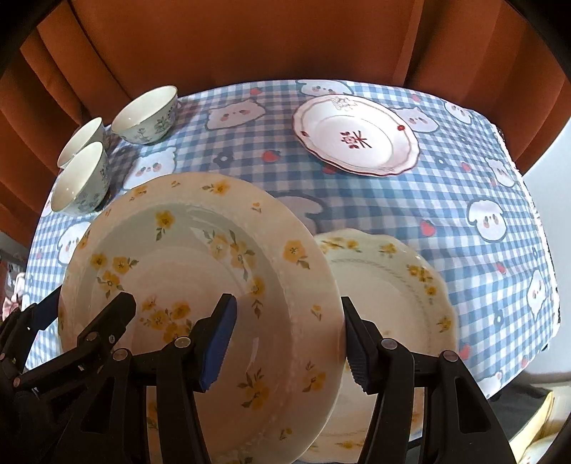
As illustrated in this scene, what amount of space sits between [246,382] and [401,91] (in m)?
0.536

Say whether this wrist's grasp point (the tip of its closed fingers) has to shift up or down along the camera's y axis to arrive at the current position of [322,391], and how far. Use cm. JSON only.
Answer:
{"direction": "down", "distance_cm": 2.9}

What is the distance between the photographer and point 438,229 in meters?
0.224

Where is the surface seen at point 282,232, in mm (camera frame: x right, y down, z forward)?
(-1, -7, 114)

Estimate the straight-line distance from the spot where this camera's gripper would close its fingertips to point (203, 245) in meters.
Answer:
0.066

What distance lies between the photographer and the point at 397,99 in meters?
0.334

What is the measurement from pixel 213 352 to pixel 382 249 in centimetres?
16.9

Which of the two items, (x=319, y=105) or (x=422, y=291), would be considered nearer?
(x=422, y=291)

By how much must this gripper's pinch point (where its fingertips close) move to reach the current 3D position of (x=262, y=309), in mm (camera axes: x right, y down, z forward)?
(-13, -1, -14)

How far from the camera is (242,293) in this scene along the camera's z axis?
0.125 m

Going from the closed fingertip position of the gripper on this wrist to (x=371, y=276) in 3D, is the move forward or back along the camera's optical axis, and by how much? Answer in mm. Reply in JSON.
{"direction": "forward", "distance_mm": 68}

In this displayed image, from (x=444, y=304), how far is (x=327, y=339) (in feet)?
0.500

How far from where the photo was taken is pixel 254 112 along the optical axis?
0.319m

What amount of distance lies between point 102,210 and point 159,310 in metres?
0.255

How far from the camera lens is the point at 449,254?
0.214m

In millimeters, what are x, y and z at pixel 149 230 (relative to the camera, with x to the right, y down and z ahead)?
(-94, -10, 133)

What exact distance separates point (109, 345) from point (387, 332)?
0.219m

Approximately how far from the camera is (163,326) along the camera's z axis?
0.418 feet

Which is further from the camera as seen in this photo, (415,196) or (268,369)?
(415,196)

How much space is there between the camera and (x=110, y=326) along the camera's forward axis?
0.087 metres

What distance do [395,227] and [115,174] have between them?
0.437 metres

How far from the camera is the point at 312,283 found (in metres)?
0.102

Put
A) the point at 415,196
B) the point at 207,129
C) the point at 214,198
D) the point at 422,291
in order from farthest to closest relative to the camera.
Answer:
the point at 207,129
the point at 415,196
the point at 422,291
the point at 214,198

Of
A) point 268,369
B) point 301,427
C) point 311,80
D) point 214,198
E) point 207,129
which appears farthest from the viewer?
point 311,80

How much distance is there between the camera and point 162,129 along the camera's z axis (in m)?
0.271

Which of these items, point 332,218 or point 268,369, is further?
point 332,218

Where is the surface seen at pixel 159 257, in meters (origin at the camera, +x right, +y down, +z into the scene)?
(-0.090, 0.009, 0.141)
